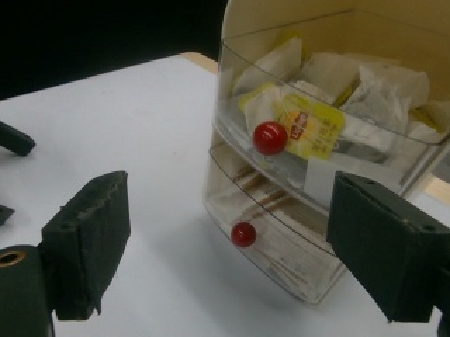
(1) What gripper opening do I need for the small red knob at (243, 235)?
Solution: 1.6cm.
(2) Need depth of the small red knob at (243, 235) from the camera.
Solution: 20.4cm.
